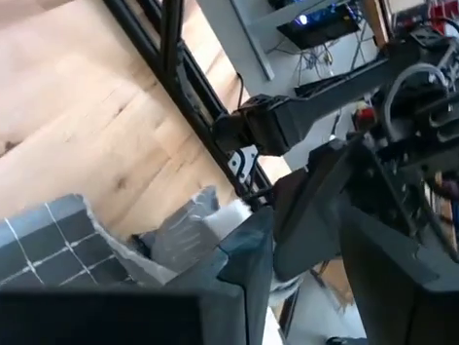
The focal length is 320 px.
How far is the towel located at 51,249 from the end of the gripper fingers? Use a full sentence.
Distance from the claw tips to the towel located at 51,249 is estimated at 30.7 cm.

